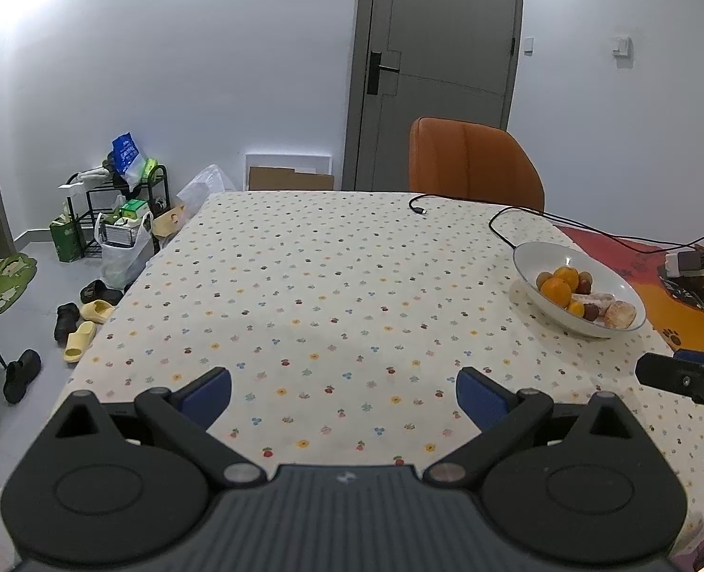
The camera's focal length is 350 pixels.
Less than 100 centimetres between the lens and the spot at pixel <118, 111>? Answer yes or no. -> no
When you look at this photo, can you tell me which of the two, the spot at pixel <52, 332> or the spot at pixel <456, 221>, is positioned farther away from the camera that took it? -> spot at pixel <52, 332>
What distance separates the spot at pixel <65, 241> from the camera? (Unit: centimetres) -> 161
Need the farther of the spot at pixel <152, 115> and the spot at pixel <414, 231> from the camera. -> spot at pixel <152, 115>
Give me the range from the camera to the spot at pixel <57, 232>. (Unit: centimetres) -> 157
